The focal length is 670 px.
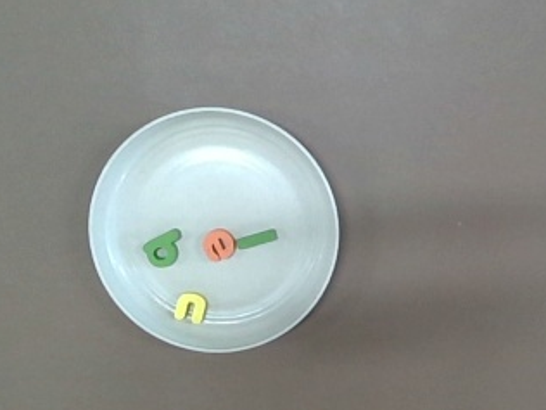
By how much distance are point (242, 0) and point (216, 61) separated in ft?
0.169

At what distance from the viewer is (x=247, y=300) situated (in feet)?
1.861

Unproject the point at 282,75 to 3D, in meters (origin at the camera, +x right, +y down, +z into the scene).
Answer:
(0.009, -0.104, 0.540)

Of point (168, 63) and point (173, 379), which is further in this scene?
point (173, 379)

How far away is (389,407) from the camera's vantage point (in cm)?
57.2

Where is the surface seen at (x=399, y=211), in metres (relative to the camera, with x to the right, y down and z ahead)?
(0.105, 0.006, 0.546)

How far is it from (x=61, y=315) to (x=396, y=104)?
0.334 metres

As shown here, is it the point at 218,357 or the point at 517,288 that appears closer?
the point at 517,288

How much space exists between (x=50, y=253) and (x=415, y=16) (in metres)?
0.358

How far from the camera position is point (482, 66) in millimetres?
521

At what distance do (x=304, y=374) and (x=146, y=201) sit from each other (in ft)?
0.651

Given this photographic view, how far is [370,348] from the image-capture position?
0.567 m

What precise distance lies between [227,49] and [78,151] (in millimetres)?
148

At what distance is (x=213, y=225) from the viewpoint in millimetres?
562

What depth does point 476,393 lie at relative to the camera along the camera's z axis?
56.1 cm

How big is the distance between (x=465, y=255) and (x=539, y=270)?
0.213 ft

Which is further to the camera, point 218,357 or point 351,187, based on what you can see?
point 218,357

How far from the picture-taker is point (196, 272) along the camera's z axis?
1.868 feet

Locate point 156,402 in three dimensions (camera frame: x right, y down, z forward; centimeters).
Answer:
(-10.0, 17.2, 59.6)

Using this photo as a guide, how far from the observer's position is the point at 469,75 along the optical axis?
0.523m

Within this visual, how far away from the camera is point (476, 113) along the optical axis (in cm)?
52.7
